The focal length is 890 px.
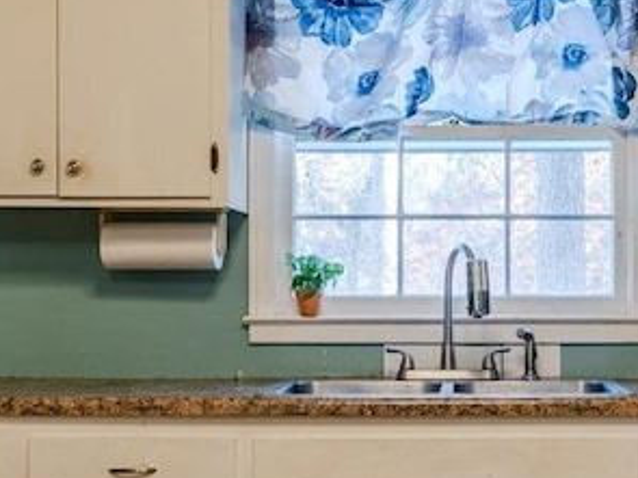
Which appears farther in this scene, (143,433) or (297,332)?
(297,332)

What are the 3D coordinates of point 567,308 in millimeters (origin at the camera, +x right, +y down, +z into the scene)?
(694, 192, 2403)

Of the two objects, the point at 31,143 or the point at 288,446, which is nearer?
the point at 288,446

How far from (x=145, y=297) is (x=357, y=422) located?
0.89m

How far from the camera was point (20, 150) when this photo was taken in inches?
90.3

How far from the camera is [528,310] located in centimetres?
242

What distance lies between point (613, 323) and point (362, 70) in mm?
959

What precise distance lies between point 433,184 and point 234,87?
2.02 ft

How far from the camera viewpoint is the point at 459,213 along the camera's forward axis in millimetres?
2493

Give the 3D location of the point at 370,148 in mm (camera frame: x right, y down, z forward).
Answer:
(152, -257, 2539)

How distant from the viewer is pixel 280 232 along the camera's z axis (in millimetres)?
2529

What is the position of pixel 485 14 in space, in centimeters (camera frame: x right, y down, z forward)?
(44, -59, 232)

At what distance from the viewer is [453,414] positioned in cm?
182

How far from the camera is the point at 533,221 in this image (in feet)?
8.08

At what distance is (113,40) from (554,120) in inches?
44.1

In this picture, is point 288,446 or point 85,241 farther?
point 85,241

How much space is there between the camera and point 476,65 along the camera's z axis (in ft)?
7.65

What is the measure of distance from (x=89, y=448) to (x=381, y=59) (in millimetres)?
1193

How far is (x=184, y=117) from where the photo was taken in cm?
224

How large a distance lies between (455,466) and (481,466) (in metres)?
0.05

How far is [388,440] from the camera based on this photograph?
1844mm
